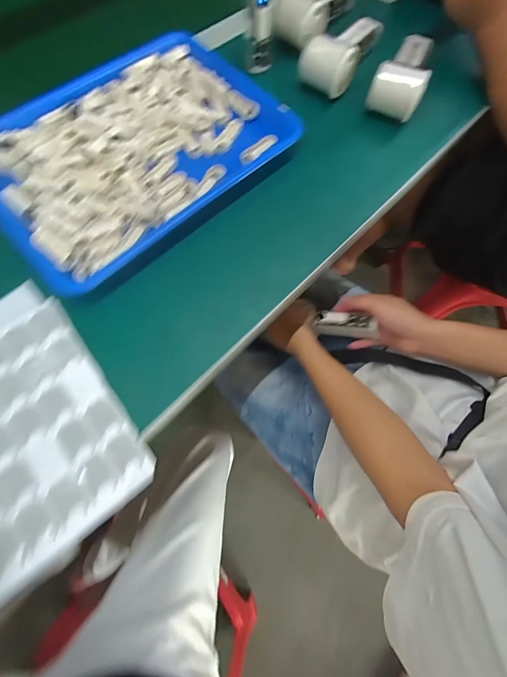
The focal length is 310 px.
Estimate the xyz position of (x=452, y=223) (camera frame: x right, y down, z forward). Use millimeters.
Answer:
(394, -231, 573)

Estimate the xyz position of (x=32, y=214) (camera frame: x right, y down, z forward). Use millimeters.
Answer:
(-227, -132, 314)

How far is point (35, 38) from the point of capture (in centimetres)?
44.3

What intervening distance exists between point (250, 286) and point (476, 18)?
1.563 ft

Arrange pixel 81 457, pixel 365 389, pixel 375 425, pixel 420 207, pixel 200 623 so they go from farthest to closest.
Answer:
pixel 420 207 > pixel 200 623 > pixel 365 389 > pixel 375 425 > pixel 81 457

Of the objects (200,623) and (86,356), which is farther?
(200,623)

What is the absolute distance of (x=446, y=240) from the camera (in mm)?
598

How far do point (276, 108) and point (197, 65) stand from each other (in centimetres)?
13.4

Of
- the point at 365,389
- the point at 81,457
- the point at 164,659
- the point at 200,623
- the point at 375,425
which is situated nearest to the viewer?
the point at 81,457

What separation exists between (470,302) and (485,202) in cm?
27.9

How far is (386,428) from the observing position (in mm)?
341

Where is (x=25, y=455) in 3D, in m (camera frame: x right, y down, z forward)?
(-0.194, 0.096, 0.288)

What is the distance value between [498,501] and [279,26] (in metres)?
0.617

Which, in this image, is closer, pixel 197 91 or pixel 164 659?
pixel 197 91

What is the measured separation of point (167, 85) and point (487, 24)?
17.24 inches

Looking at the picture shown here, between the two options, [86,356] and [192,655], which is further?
[192,655]

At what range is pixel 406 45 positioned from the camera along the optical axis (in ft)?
1.253

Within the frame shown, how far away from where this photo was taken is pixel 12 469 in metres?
0.285

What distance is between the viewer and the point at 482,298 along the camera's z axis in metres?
0.708

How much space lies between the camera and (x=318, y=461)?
1.422ft

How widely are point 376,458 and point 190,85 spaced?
1.610 feet

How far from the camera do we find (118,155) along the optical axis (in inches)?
13.31

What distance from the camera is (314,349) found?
433 mm
